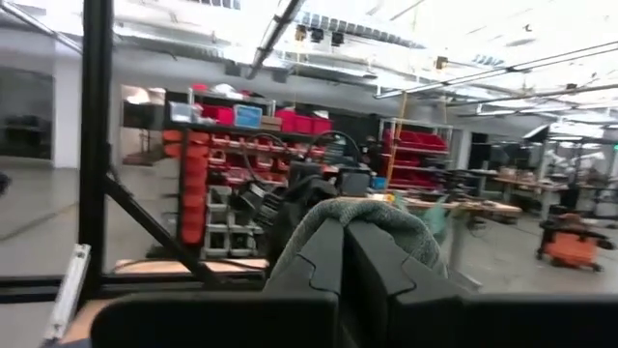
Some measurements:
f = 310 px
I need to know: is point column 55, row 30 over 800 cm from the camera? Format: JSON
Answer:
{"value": false}
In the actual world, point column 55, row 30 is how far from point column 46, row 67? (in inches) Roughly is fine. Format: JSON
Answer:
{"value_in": 21}
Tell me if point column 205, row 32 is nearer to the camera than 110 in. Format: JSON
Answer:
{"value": false}
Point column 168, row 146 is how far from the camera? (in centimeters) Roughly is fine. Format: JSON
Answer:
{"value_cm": 267}
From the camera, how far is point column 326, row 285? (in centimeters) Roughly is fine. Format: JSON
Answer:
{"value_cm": 6}
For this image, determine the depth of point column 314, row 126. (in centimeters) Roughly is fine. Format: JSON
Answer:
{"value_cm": 233}
